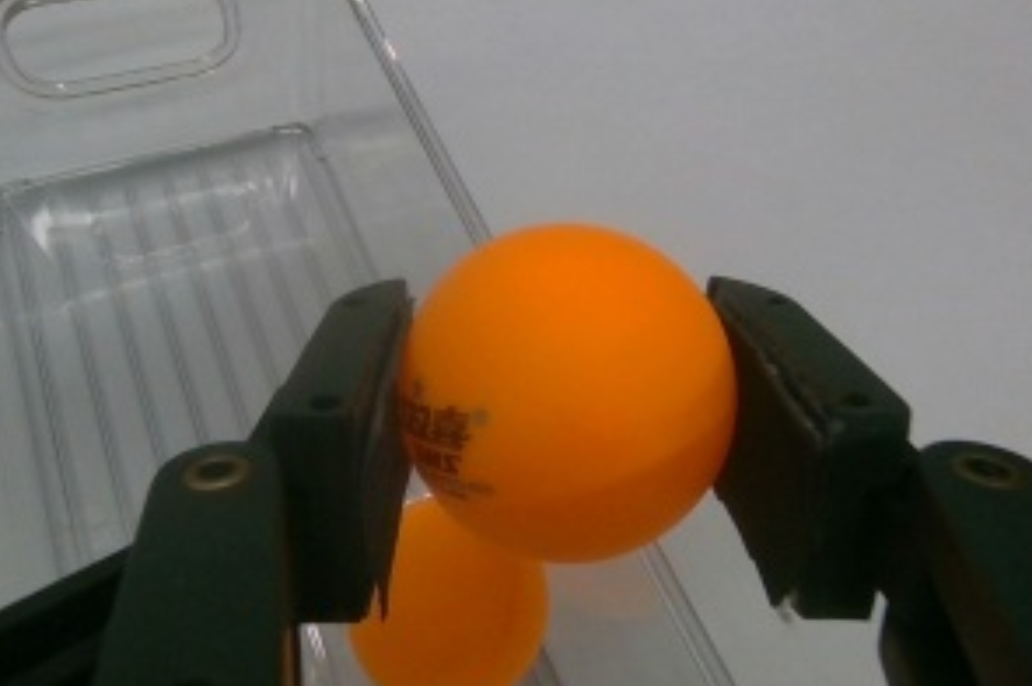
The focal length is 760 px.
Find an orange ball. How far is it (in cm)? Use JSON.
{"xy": [568, 369], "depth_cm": 6.3}
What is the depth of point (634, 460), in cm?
6.5
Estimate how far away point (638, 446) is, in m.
0.064
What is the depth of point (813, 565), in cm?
7.0
